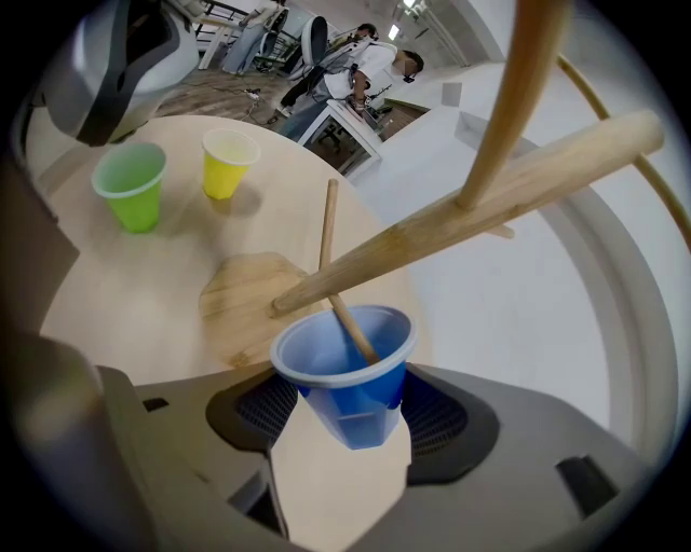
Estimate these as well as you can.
nearer of the point at 337,240 and the yellow cup located at 229,162 ... the yellow cup located at 229,162
nearer of the point at 357,201 and the thin peg located at 348,317 ... the thin peg located at 348,317
nearer of the point at 445,265 and the blue cup located at 352,377 ... the blue cup located at 352,377
nearer of the point at 337,316 and the point at 309,244 ... the point at 337,316
nearer of the point at 414,340 and the point at 363,294 ... the point at 414,340
the thin peg located at 348,317 to the point at 414,340 dist ... 0.050 m
